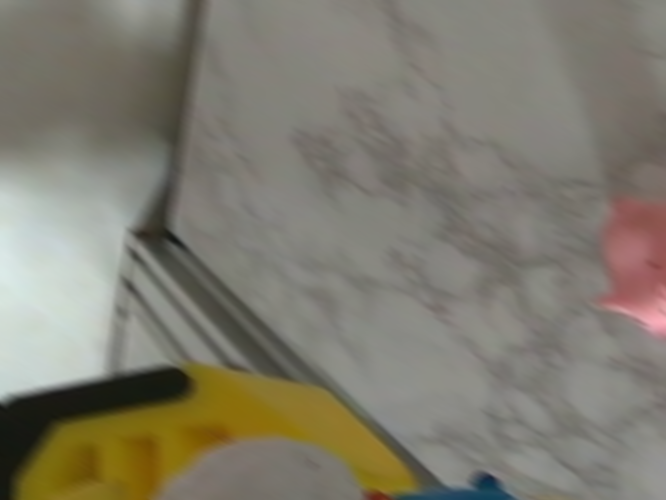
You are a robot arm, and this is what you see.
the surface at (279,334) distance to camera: 51.4 centimetres
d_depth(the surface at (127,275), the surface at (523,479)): 39.3 centimetres
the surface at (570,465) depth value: 32.5 centimetres
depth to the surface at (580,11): 32.0 centimetres
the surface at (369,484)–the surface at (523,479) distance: 25.1 centimetres
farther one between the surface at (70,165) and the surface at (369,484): The surface at (70,165)
